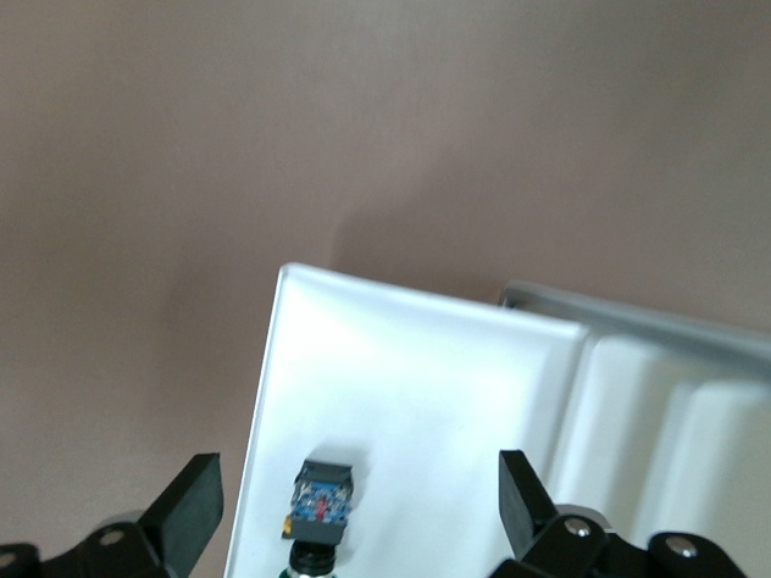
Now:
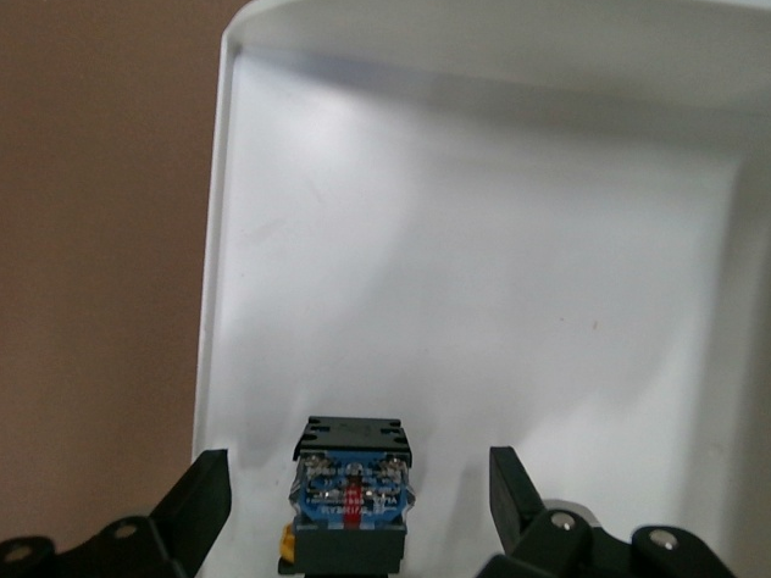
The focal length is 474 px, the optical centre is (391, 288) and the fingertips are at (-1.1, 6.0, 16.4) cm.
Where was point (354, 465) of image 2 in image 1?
[324, 489]
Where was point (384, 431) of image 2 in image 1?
[342, 472]
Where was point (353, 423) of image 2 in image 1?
[327, 466]
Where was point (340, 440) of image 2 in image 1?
[319, 476]
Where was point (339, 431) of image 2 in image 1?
[319, 470]
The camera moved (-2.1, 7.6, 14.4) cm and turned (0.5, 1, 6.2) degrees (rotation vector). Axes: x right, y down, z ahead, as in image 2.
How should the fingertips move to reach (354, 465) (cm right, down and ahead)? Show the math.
Match in image 1: (324, 489)
Lens distortion: small
Corrected for the turn = (324, 489) rotated by (-0.5, -1, -6.2) degrees = (338, 501)
Disparity in y = 501 - 465 = 36 px
Pixels from centre = 501 - 288 = 213 px
Depth = (focal length × move down - pixels from centre × move ahead) / disparity = (474 × 7.6 - 213 × 14.4) / 36 = (3602.4 - 3067.2) / 36 = 535.2 / 36 = 14.9 cm
Right of the camera = (x - centre x) × depth / focal length = (354 - 391) × 14.9 / 474 = -1.2 cm
Down from the camera = (y - centre y) × depth / focal length = (465 - 288) × 14.9 / 474 = 5.6 cm
From the fingertips = (right, down, depth) - fingertips = (-1.2, 5.6, 14.9) - (-1.1, 6.0, 16.4) = (-0.1, -0.4, -1.5) cm
Is that point where the fingertips would close? yes
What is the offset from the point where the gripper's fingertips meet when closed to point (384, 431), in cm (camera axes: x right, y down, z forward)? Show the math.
Match in image 1: (342, 472)
Lens distortion: small
Corrected for the turn = (342, 472) rotated by (-0.5, -1, -6.2) degrees = (354, 482)
Disparity in y = 482 - 431 = 51 px
Pixels from centre = 482 - 288 = 194 px
Depth = (focal length × move down - pixels from centre × move ahead) / disparity = (474 × 7.6 - 194 × 14.4) / 51 = (3602.4 - 2793.6) / 51 = 808.8 / 51 = 15.9 cm
Right of the camera = (x - centre x) × depth / focal length = (384 - 391) × 15.9 / 474 = -0.2 cm
Down from the camera = (y - centre y) × depth / focal length = (431 - 288) × 15.9 / 474 = 4.8 cm
From the fingertips = (right, down, depth) - fingertips = (-0.2, 4.8, 15.9) - (-1.1, 6.0, 16.4) = (0.9, -1.2, -0.5) cm
Is that point where the fingertips would close? maybe
